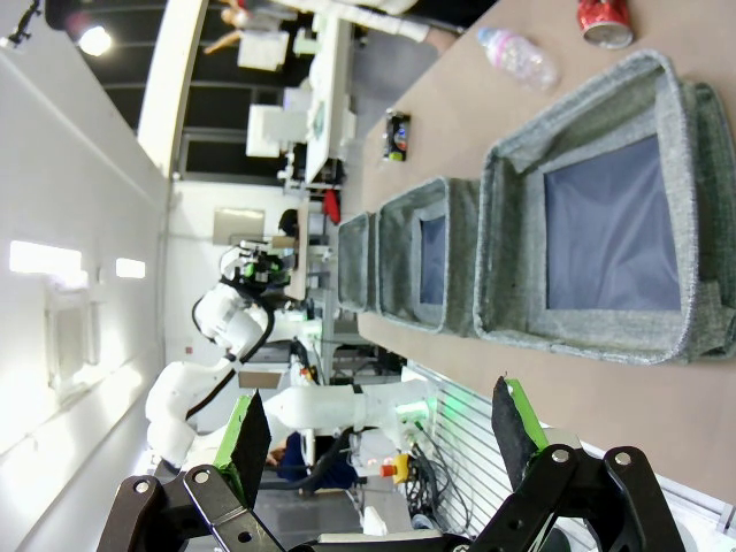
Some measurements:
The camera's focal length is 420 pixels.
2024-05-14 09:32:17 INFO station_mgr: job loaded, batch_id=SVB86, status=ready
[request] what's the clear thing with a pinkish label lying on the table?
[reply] It's a clear plastic bottle.
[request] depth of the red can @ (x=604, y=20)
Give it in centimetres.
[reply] Approx. 28.3 cm
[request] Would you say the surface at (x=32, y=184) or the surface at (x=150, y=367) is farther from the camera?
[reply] The surface at (x=150, y=367)
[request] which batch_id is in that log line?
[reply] SVB86
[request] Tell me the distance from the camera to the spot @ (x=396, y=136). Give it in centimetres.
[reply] Approx. 88.3 cm
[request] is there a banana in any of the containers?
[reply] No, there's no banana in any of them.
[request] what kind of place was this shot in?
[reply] It looks like an indoor robotics lab or workshop with white robot arms.
